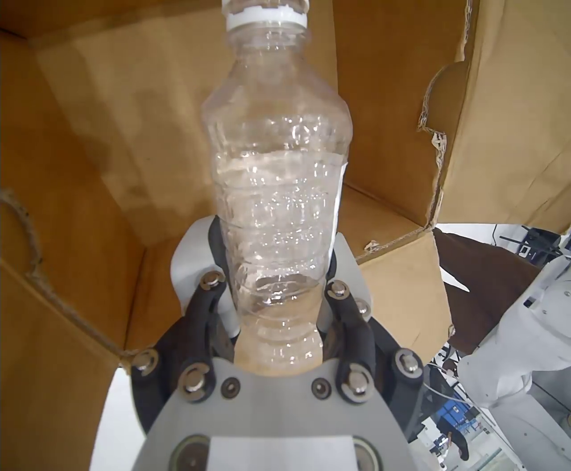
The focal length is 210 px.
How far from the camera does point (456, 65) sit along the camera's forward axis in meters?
0.14

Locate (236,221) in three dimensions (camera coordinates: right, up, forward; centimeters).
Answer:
(-1.8, 0.7, 9.1)

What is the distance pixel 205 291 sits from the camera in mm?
89

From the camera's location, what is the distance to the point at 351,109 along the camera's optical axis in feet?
0.82

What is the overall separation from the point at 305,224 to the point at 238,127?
1.79 inches

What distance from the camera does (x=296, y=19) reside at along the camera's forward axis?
7.4 centimetres

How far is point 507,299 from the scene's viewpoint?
1.811 feet

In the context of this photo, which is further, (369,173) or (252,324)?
(369,173)

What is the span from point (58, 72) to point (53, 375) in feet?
0.77

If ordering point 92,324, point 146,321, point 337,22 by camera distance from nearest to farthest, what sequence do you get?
point 92,324 → point 146,321 → point 337,22

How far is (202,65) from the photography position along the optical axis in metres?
0.20

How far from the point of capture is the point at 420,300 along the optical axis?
0.681 ft

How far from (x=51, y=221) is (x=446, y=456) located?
3352mm

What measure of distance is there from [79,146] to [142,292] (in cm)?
15.2

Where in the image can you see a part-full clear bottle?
(277, 188)

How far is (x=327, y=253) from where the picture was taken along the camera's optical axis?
0.10 m

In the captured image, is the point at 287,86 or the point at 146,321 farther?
the point at 146,321

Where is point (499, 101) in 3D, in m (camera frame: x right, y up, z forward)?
(0.165, 0.102, 0.141)
